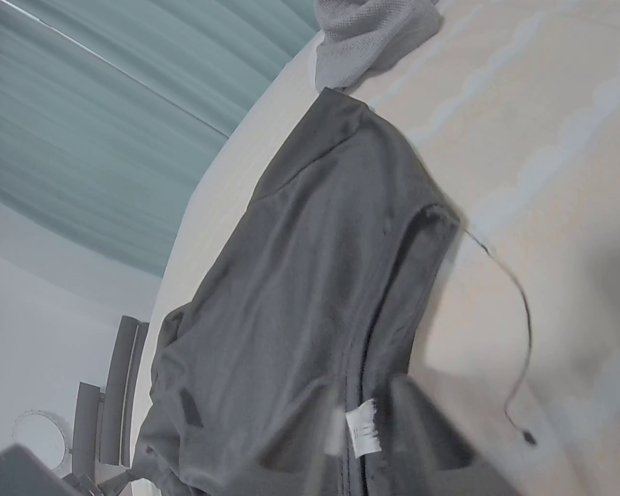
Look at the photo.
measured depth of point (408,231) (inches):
4
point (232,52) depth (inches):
45
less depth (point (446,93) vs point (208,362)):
point (446,93)
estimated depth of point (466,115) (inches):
5
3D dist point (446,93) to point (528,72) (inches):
2
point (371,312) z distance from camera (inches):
4
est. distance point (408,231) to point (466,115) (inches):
3
